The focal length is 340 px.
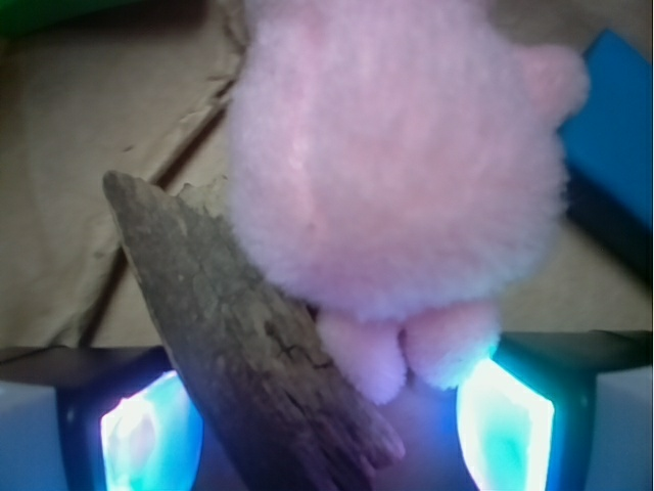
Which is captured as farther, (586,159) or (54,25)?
(54,25)

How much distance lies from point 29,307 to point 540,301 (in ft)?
0.339

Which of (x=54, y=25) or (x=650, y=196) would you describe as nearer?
(x=650, y=196)

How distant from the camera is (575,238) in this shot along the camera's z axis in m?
0.063

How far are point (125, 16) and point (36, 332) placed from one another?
0.076m

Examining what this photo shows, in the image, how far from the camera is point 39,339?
2.60 inches

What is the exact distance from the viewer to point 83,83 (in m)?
0.074

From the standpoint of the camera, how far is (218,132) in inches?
2.77

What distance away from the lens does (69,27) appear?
3.05 inches

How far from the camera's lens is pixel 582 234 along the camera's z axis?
0.206ft

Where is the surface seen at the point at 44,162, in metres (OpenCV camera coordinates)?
(-0.060, -0.020, 0.072)

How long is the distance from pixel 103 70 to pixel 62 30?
2.0cm

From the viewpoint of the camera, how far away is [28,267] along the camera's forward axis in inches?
2.70

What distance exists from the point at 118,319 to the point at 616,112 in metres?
0.100

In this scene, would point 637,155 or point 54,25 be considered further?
point 54,25

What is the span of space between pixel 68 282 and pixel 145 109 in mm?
41

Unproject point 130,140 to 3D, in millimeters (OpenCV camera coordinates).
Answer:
(-39, -24, 71)

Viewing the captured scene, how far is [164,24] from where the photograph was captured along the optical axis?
76mm

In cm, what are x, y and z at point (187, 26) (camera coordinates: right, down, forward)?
(-2.9, -5.2, 7.5)

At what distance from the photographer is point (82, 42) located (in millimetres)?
76

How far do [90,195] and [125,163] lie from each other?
10mm
